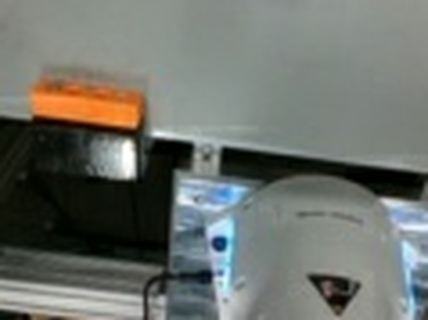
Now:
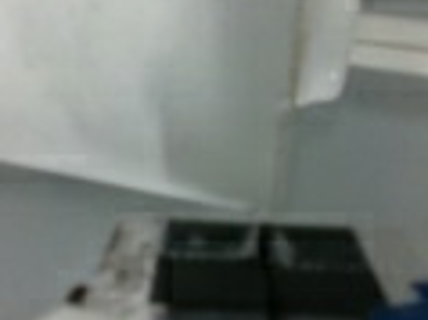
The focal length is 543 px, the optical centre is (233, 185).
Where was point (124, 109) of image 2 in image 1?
out of view
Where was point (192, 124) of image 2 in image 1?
out of view
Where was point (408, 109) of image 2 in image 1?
out of view
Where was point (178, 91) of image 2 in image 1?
out of view
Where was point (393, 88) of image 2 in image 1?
out of view
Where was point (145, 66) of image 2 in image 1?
out of view
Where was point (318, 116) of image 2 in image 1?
out of view
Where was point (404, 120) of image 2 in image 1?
out of view
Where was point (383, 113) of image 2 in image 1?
out of view
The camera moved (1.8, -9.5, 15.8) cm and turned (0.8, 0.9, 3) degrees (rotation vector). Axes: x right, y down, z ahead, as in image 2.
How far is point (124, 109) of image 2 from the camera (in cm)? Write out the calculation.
In image 1: out of view, so can't triangulate
Depth by eye ≈ 6.4 cm
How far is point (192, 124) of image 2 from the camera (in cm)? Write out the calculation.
In image 1: out of view, so can't triangulate
Depth by eye ≈ 6.5 cm
